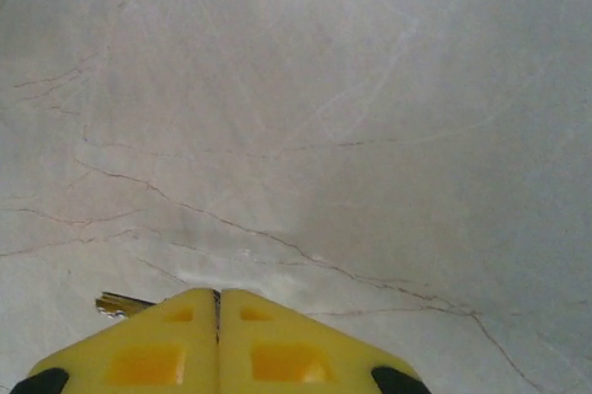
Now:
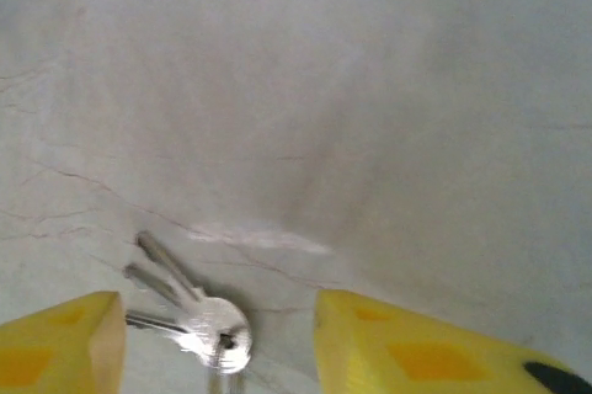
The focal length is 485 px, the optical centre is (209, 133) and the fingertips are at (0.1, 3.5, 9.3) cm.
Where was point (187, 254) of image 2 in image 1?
[238, 254]
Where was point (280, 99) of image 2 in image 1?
[335, 79]
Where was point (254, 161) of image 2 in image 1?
[308, 150]
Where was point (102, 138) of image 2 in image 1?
[147, 135]
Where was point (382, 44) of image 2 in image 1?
[447, 12]
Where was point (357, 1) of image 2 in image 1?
out of view
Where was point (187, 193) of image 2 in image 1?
[236, 189]
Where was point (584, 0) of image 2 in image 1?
out of view
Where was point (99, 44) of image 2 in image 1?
[140, 37]
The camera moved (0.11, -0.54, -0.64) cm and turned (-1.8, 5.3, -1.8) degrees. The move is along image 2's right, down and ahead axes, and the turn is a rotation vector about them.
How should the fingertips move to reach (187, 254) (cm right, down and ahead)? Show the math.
Match in image 1: (238, 254)
Lens distortion: small
With the camera's turn undone = (238, 254) rotated by (1.8, -5.3, 1.8) degrees = (190, 238)
Parallax in y = 238 - 254 = -16 px
Pixels from centre = 238 - 133 = 105 px
Depth = (focal length * move down - pixels from centre * move ahead) / parallax = (485 * (-0.54) - 105 * (-0.64)) / (-16) = (-261.9 - (-67.2)) / (-16) = -194.7 / (-16) = 12.2 cm
Right of the camera = (x - centre x) * depth / focal length = (187 - 209) * 12.2 / 485 = -0.6 cm
Down from the camera = (y - centre y) * depth / focal length = (254 - 133) * 12.2 / 485 = 3.0 cm
Offset = (right, down, depth) - fingertips = (-0.6, 3.0, 12.2) - (0.1, 3.5, 9.3) = (-0.7, -0.5, 2.9) cm
Would closing now pinch that exact spot? no
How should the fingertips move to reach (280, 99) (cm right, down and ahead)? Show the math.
Match in image 1: (335, 79)
Lens distortion: small
With the camera's turn undone = (335, 79) rotated by (1.8, -5.3, 1.8) degrees = (290, 68)
Parallax in y = 68 - 99 = -31 px
Pixels from centre = 68 - 133 = -65 px
Depth = (focal length * move down - pixels from centre * move ahead) / parallax = (485 * (-0.54) - (-65) * (-0.64)) / (-31) = (-261.9 - 41.6) / (-31) = -303.5 / (-31) = 9.8 cm
Right of the camera = (x - centre x) * depth / focal length = (280 - 209) * 9.8 / 485 = 1.4 cm
Down from the camera = (y - centre y) * depth / focal length = (99 - 133) * 9.8 / 485 = -0.7 cm
Offset = (right, down, depth) - fingertips = (1.4, -0.7, 9.8) - (0.1, 3.5, 9.3) = (1.3, -4.2, 0.5) cm
Would closing now pinch that exact spot? no
